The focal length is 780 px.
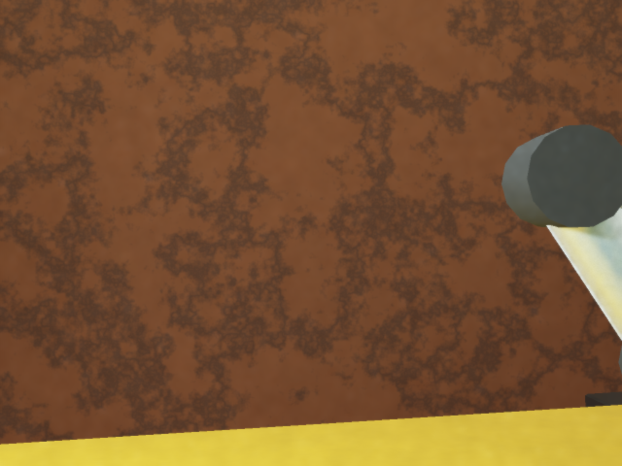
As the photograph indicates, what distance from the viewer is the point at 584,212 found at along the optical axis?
0.56 metres

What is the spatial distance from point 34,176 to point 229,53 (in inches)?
28.12

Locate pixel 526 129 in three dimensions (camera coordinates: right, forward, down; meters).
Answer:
(0.702, 2.556, -0.338)

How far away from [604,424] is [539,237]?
1551 millimetres

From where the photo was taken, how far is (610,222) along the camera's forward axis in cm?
57.4

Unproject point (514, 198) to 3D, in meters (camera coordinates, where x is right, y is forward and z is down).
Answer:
(0.159, 0.613, -0.027)

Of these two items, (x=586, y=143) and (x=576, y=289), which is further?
(x=576, y=289)

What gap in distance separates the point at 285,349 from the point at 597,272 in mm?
1962

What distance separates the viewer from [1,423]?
2.42m

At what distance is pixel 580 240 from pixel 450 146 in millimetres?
1989

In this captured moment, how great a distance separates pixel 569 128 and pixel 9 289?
2.18 meters

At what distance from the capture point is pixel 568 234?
587 millimetres

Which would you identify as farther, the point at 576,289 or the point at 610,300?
the point at 576,289

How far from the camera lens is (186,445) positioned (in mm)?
1042

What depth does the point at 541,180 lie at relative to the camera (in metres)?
0.56

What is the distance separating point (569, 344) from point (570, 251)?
83.39 inches

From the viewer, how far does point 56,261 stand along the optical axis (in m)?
2.43

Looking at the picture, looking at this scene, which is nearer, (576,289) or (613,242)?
(613,242)

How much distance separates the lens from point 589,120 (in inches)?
101.39

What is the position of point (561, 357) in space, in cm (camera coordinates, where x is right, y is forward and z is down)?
(82.2, 257.7, 41.0)

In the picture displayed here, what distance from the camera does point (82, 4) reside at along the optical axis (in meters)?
2.42
